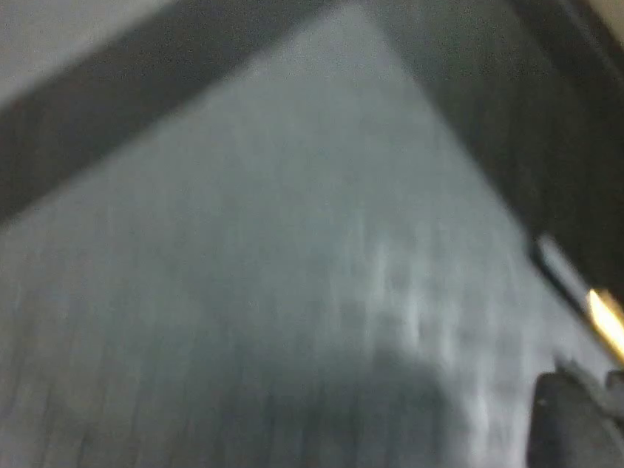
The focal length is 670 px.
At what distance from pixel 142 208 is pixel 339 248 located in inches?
2.11

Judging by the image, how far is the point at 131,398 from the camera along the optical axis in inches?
6.80

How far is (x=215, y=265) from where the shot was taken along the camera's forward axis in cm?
17.9

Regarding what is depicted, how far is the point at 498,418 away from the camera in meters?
0.172

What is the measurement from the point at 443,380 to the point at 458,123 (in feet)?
0.231

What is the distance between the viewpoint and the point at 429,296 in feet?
0.583

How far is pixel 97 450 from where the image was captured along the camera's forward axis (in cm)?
17.0

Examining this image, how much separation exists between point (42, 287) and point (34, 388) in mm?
26

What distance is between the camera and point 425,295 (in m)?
0.178

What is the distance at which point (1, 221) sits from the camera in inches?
7.07

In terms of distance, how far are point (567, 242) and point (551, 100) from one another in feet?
0.132

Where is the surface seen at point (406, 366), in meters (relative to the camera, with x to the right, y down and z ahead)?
(0.025, 0.035, 0.175)

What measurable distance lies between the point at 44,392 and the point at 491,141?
0.443 feet

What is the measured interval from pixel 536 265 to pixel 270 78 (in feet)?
0.292

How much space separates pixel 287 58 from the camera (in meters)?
0.189

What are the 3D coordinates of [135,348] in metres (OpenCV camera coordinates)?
(-0.045, 0.030, 0.175)

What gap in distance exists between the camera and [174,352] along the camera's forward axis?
0.574ft

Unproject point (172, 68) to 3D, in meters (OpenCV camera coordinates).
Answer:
(-0.038, -0.045, 0.187)
